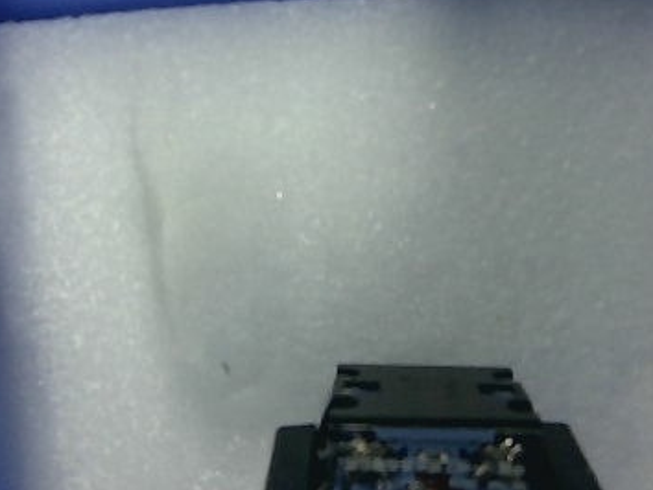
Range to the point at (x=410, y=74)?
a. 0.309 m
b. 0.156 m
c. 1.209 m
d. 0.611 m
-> b
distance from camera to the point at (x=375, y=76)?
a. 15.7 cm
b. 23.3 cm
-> a
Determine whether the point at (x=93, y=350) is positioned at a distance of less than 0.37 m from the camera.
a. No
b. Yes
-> b
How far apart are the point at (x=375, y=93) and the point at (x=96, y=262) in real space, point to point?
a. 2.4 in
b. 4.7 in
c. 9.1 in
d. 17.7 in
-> a
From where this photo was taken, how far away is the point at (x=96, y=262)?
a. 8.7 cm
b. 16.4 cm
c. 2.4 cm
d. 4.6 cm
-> b
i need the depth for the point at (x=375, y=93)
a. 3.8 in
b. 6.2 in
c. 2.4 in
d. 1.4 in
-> b
